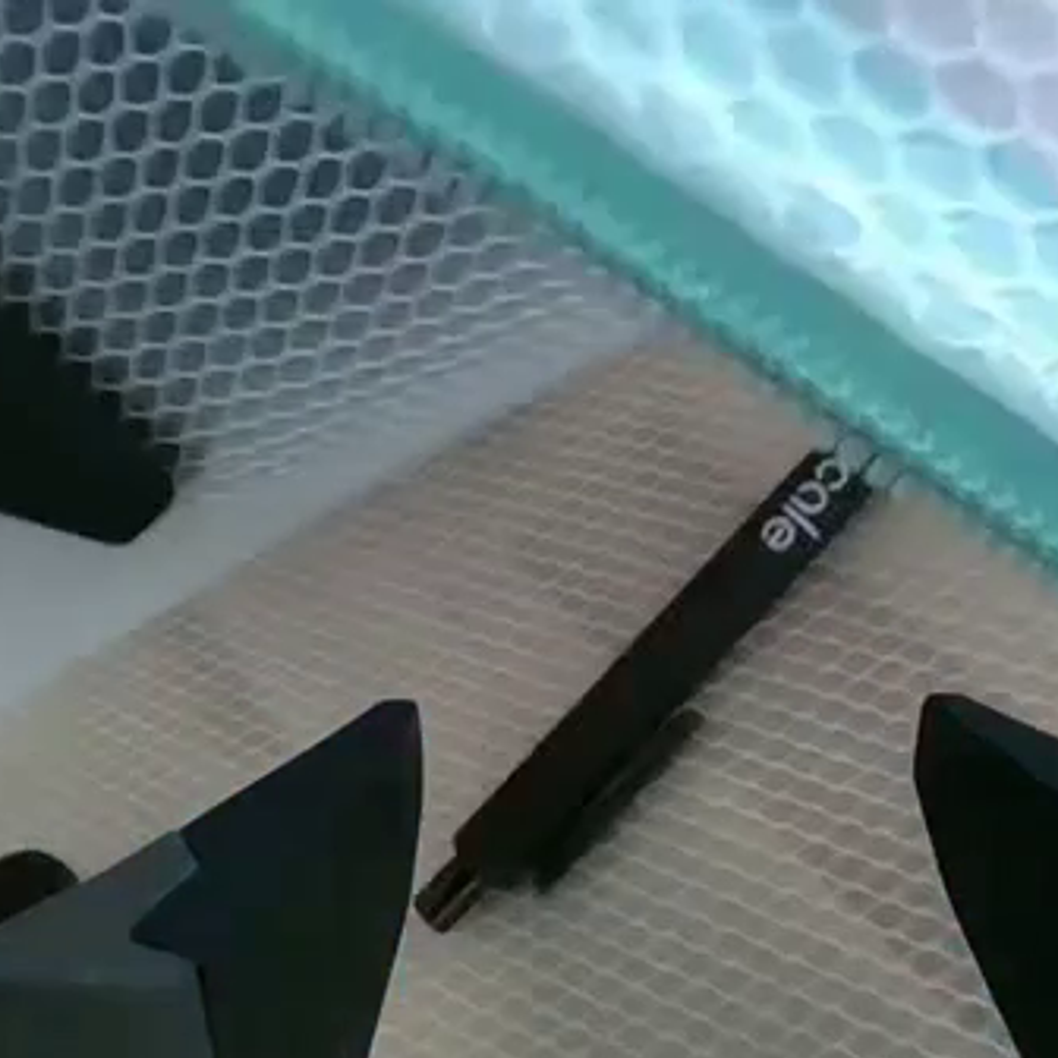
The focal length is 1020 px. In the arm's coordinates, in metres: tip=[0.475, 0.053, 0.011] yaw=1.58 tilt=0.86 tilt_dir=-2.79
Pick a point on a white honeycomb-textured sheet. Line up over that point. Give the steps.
White honeycomb-textured sheet: at (732, 990)
Going straight down, the gripper lands at: (735, 792)
Offset right in the picture ≈ -0.001 m
Offset up in the picture ≈ -0.023 m
Picture right, in the arm's axes = (cos(yaw), sin(yaw)) = (cos(1.58), sin(1.58)) = (-0.009, 1.000)
Picture up, in the arm's axes = (-sin(yaw), cos(yaw)) = (-1.000, -0.009)
Move = offset right × picture right + offset up × picture up = -0.001 × (-0.009, 1.000) + (-0.023) × (-1.000, -0.009) = (0.023, -0.001) m
Goal = tip + move = (0.475, 0.053) + (0.023, -0.001) = (0.498, 0.052) m
Length of the move = √(0.023² + (-0.001)²) = 0.023 m
Lined up already (within 0.02 m)? 0.023 ≥ 0.02, so no
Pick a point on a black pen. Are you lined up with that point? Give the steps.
Black pen: at (628, 725)
Going straight down, the gripper lands at: (735, 792)
Offset right in the picture ≈ -0.014 m
Offset up in the picture ≈ 0.010 m
Picture right, in the arm's axes = (cos(yaw), sin(yaw)) = (cos(1.58), sin(1.58)) = (-0.009, 1.000)
Picture up, in the arm's axes = (-sin(yaw), cos(yaw)) = (-1.000, -0.009)
Move = offset right × picture right + offset up × picture up = -0.014 × (-0.009, 1.000) + 0.010 × (-1.000, -0.009) = (-0.010, -0.014) m
Goal = tip + move = (0.475, 0.053) + (-0.010, -0.014) = (0.465, 0.039) m
Length of the move = √((-0.010)² + (-0.014)²) = 0.017 m
Lined up (within 0.02 m)? 0.017 < 0.02, so yes
